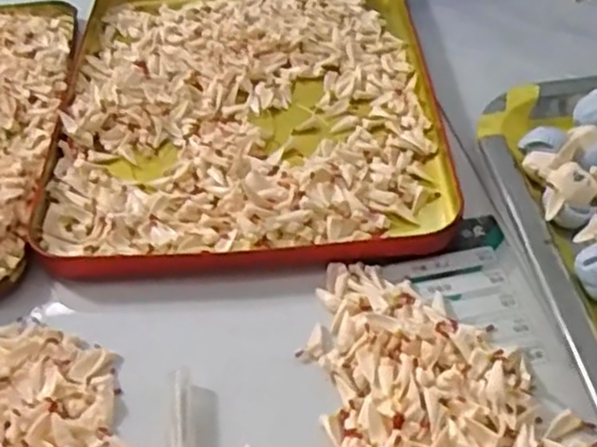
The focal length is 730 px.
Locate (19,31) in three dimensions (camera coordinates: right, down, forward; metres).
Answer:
(-0.173, -0.119, 0.444)

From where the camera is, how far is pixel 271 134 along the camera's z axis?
1.261ft

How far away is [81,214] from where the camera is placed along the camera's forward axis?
0.34 metres

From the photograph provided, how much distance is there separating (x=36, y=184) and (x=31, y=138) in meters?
0.04

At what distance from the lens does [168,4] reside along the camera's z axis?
0.48 m

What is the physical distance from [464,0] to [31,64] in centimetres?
27.5

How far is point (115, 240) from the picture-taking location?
33.4cm

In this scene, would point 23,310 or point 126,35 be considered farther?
point 126,35

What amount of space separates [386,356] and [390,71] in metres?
0.19

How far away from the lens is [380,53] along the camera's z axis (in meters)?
0.42

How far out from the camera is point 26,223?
13.31 inches

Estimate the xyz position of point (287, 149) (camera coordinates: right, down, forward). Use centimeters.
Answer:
(-0.6, -3.8, 37.3)

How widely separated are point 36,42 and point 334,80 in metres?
0.18

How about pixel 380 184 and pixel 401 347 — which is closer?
pixel 401 347

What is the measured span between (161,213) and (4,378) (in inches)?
3.94

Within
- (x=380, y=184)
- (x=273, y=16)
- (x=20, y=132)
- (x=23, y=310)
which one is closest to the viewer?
(x=23, y=310)

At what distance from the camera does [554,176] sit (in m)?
0.32

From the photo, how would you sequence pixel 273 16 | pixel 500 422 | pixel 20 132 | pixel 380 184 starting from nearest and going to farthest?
pixel 500 422 < pixel 380 184 < pixel 20 132 < pixel 273 16

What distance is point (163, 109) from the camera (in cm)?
39.3

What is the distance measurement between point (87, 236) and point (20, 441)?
102 millimetres

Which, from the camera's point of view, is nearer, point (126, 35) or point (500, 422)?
point (500, 422)

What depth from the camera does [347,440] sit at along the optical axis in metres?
0.27

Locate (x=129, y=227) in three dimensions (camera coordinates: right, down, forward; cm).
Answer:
(-7.9, 0.2, 33.9)
